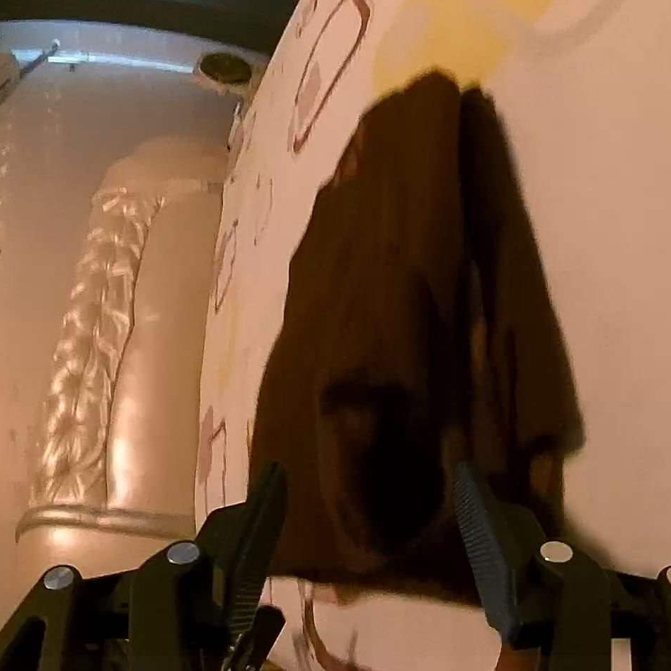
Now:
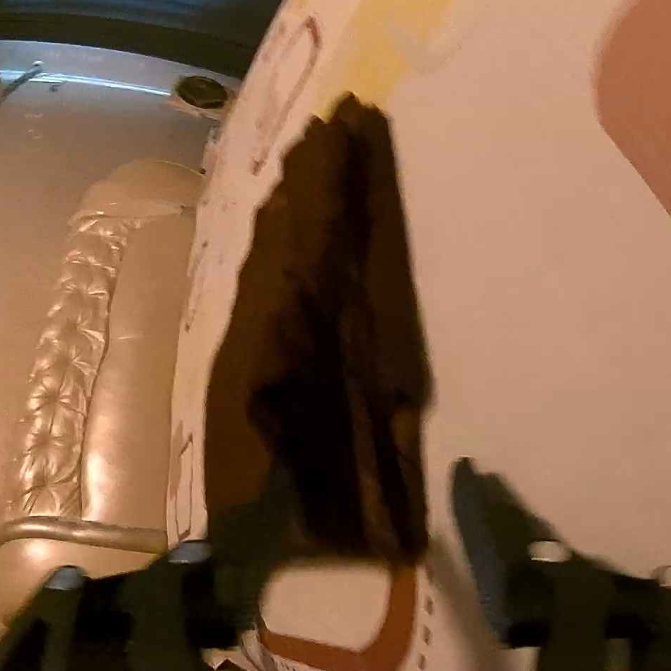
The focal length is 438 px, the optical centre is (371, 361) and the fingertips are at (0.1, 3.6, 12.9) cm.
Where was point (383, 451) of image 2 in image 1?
[513, 494]
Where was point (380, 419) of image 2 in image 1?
[517, 461]
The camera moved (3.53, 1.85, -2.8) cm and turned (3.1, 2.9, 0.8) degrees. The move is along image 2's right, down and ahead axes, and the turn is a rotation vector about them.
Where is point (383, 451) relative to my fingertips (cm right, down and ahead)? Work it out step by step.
Match in image 1: (513, 494)
Lens distortion: too large to triangulate
Estimated depth ≈ 15.5 cm
Right of the camera = (x − centre x) × depth ÷ focal length = (383 − 371) × 15.5 ÷ 438 = 0.4 cm
Down from the camera = (y − centre y) × depth ÷ focal length = (451 − 361) × 15.5 ÷ 438 = 3.2 cm
From the fingertips = (right, down, depth) − fingertips = (0.4, 3.2, 15.5) − (0.1, 3.6, 12.9) = (0.3, -0.4, 2.6) cm
Would closing now pinch that exact spot? no
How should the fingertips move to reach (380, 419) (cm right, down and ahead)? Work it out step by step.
Match in image 1: (517, 461)
Lens distortion: small
With the camera's turn undone = (517, 461) rotated by (-3.1, -2.9, -0.8) degrees = (496, 483)
Shift in x = 496 − 380 = 116 px
Pixels from centre = 496 − 371 = 125 px
Depth = (focal length × move right − pixels from centre × move ahead) ÷ shift = (438 × 3.53 − 125 × (-2.8)) ÷ 116 = (1546.14 − (-350)) ÷ 116 = 1896.14 ÷ 116 = 16.3 cm
Right of the camera = (x − centre x) × depth ÷ focal length = (380 − 371) × 16.3 ÷ 438 = 0.3 cm
Down from the camera = (y − centre y) × depth ÷ focal length = (419 − 361) × 16.3 ÷ 438 = 2.2 cm
From the fingertips = (right, down, depth) − fingertips = (0.3, 2.2, 16.3) − (0.1, 3.6, 12.9) = (0.2, -1.4, 3.4) cm
Would closing now pinch that exact spot? no
